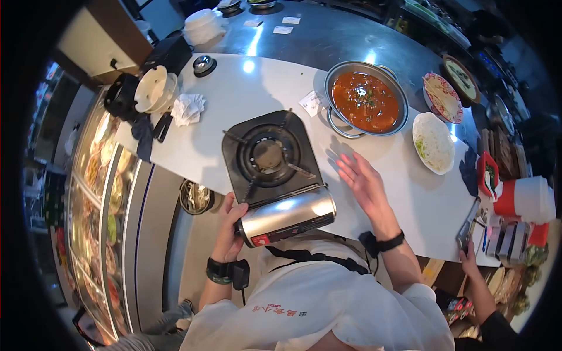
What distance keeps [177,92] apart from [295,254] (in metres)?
0.617

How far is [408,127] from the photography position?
465 millimetres

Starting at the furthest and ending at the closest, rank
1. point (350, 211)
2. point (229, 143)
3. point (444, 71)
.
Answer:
point (444, 71)
point (350, 211)
point (229, 143)

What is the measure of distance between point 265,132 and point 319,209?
18.0 centimetres

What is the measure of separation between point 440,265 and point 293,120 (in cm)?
137.6

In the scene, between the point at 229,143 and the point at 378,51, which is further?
the point at 378,51

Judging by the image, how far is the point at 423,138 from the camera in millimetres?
421

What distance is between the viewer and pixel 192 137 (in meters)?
0.478

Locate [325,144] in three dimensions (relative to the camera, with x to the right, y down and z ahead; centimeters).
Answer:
(8.4, -9.3, 47.1)

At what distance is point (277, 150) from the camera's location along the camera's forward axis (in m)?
0.326

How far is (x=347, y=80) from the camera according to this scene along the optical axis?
463 mm

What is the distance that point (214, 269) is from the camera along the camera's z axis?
12.18 inches

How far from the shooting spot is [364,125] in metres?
0.442

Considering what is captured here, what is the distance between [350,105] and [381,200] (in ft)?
0.892

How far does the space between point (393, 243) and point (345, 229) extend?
0.456ft

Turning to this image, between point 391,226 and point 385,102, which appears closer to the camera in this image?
point 391,226

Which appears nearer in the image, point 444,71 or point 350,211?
point 350,211

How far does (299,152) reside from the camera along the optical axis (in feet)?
1.107

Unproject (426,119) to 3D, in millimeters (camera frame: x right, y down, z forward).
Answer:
(419, -191, 434)

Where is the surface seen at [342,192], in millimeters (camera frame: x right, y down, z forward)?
(124, 35, 455)

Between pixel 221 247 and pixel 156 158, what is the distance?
412 mm

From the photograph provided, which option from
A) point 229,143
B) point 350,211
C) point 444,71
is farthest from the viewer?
point 444,71

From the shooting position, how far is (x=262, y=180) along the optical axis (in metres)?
0.346
